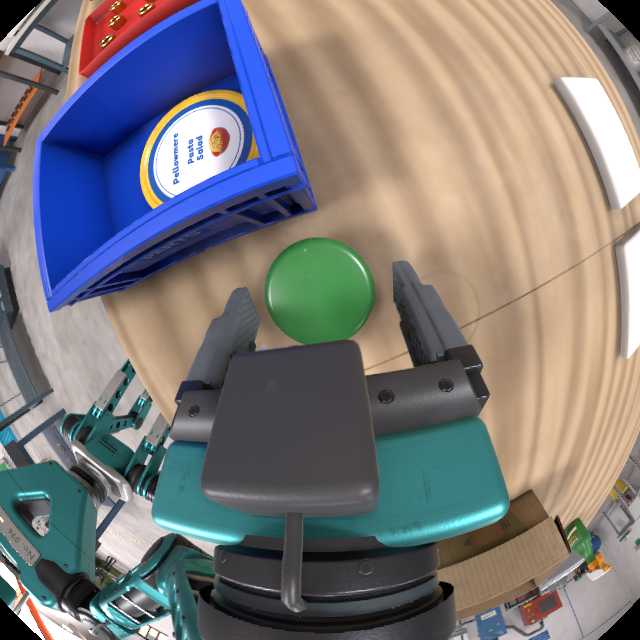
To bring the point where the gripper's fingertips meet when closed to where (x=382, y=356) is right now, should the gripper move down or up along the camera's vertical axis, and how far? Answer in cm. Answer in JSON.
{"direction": "down", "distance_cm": 4.6}

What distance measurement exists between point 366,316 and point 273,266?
0.195ft

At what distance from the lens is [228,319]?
129 millimetres

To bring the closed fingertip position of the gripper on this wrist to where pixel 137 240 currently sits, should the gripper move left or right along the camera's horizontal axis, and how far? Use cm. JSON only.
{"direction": "left", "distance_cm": 8.6}

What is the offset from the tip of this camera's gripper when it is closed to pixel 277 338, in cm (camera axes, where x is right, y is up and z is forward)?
(-3.4, -3.2, 4.0)

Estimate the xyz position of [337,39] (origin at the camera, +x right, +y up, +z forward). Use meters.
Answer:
(0.015, 0.245, 0.125)

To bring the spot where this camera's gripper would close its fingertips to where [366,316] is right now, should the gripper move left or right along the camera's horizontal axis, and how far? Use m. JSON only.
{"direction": "right", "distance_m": 0.025}

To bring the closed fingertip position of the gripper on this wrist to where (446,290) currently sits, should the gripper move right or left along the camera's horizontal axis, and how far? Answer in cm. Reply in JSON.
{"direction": "right", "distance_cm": 9.6}

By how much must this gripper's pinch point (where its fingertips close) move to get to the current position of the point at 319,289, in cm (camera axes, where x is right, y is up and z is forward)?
(-0.1, 0.0, -1.8)

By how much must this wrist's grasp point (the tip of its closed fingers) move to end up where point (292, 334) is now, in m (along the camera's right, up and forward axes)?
(-0.017, -0.026, -0.010)

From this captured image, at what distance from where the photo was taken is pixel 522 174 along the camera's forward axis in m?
0.145

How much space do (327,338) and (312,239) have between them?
0.185 ft

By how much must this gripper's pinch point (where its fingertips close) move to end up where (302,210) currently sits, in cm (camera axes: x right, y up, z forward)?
(-1.3, 5.8, 0.7)

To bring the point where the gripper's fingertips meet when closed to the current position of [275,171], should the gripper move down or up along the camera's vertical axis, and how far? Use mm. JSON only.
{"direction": "up", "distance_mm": 39}

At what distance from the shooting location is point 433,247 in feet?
0.560

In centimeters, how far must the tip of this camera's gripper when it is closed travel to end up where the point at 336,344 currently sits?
10.4

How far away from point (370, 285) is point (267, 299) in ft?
0.192

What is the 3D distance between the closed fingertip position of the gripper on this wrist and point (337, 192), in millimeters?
75

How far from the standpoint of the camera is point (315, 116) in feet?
0.494

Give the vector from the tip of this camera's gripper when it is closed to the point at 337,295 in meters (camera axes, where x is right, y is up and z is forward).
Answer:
(0.009, -0.004, -0.018)
